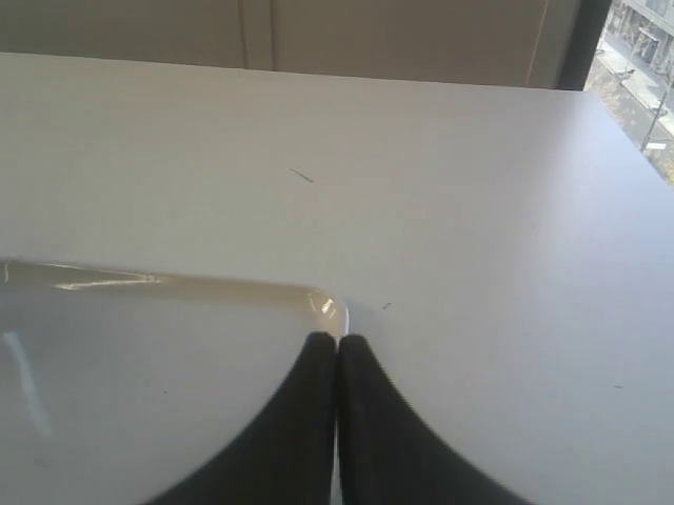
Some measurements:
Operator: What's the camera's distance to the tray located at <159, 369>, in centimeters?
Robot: 31.6 centimeters.
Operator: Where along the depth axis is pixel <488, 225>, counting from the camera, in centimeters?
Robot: 44.5 centimeters.
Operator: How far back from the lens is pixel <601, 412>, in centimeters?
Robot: 29.7 centimeters.
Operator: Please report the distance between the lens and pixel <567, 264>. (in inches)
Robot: 15.9 inches.
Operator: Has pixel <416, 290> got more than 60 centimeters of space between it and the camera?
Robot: Nope.
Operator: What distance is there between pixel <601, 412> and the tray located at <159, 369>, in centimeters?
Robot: 25.9 centimeters.
